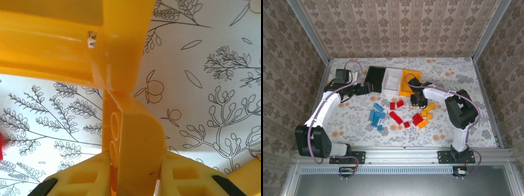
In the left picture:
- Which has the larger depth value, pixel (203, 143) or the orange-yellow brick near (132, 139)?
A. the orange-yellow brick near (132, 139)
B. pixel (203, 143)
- B.
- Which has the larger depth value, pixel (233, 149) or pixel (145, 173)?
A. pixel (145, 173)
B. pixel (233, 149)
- B.
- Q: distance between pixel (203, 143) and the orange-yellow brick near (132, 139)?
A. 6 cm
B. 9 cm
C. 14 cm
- A.
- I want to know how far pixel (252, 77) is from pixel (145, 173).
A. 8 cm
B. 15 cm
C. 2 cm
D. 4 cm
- A.
